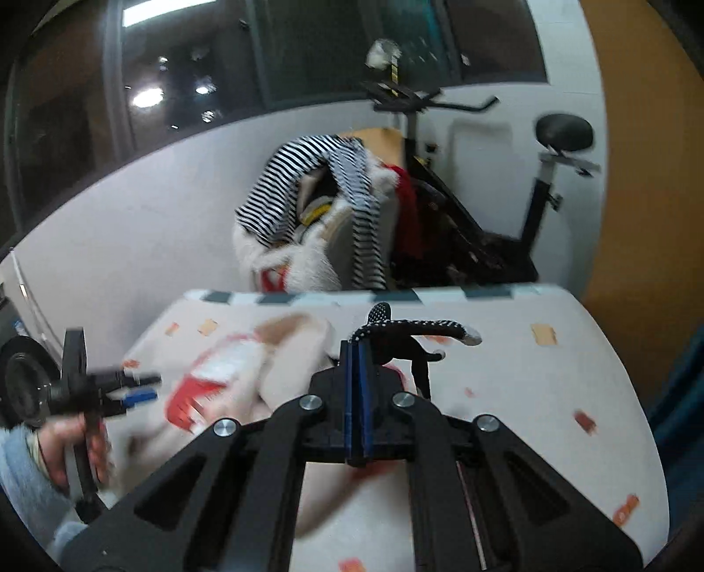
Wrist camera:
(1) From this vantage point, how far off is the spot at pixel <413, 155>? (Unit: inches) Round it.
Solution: 39 inches
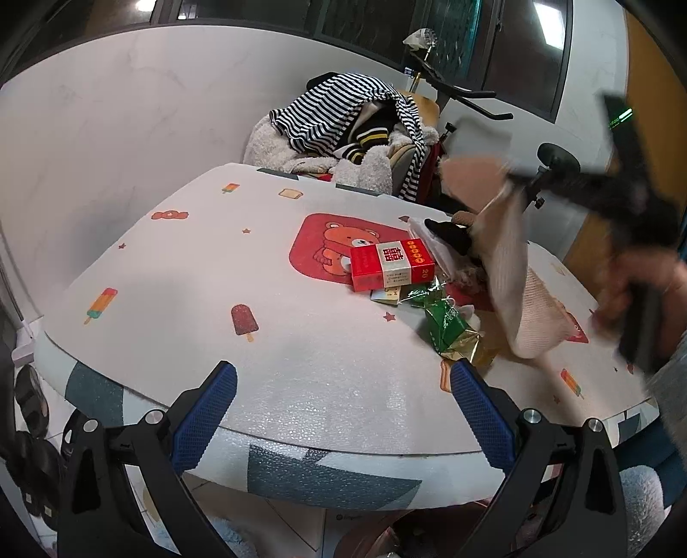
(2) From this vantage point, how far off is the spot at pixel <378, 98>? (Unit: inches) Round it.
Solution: 28 inches
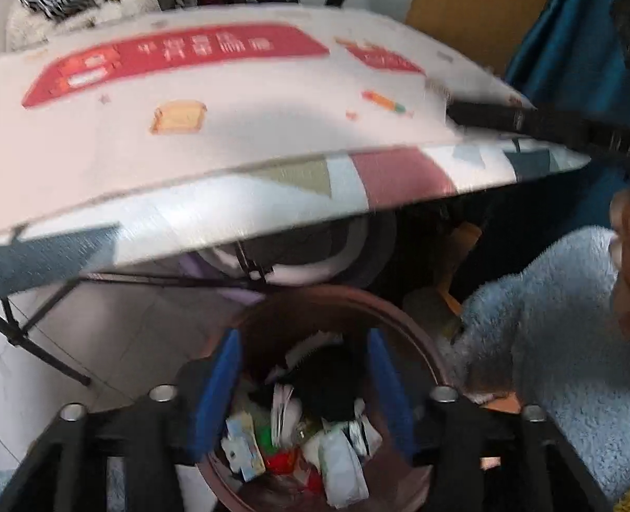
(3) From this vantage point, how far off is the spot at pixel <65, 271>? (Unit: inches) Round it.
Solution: 5 inches
